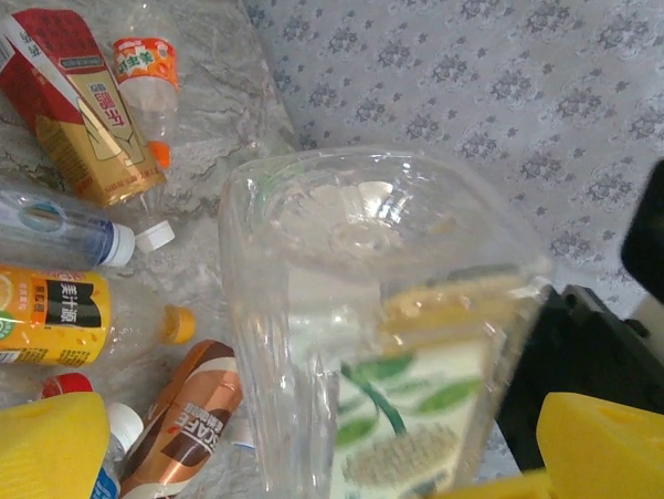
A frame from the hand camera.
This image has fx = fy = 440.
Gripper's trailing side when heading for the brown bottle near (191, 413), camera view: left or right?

right

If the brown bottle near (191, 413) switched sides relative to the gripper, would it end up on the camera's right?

yes

